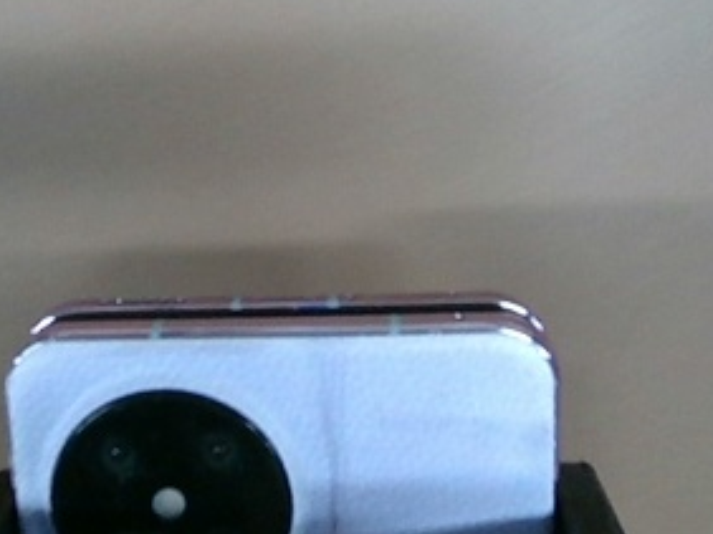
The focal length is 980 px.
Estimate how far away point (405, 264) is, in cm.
20.8
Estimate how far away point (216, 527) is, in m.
0.128
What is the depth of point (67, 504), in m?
0.128
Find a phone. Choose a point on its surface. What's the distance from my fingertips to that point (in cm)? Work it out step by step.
Where the fingertips would meet: at (295, 494), depth ≈ 16.4 cm
Phone: at (289, 499), depth ≈ 12.9 cm
Forward = object depth − fingertip depth = 12.9 − 16.4 = -3.5 cm
Right of the fingertips ≈ 0.2 cm
Down from the fingertips ≈ -1.2 cm
Total distance = √(forward² + right² + down²) = √((-3.5)² + 0.2² + (-1.2)²) = 3.7 cm
